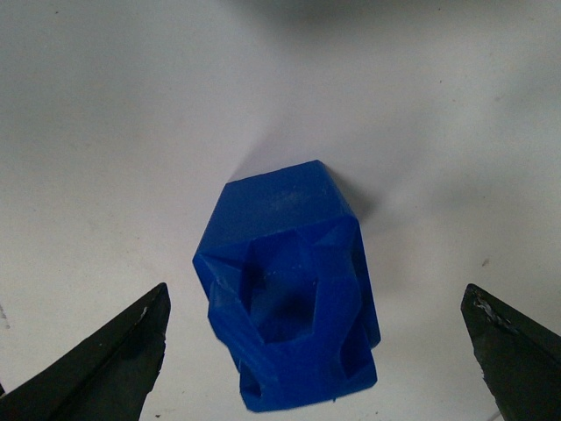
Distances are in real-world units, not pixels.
So how far is the spot at (439, 133) from the spot at (88, 221)? Round it. 6 inches.
So how far away from us is the spot at (156, 294) in this picture? Round it. 4 inches.
Find the real distance, not the image one, between the spot at (454, 43) and the spot at (156, 294). Round it. 6 inches.
What's the camera depth reading for the spot at (454, 43)? Round it. 6 inches.
Can you tell how far the spot at (395, 348) is from the camera? Round it. 8 inches.
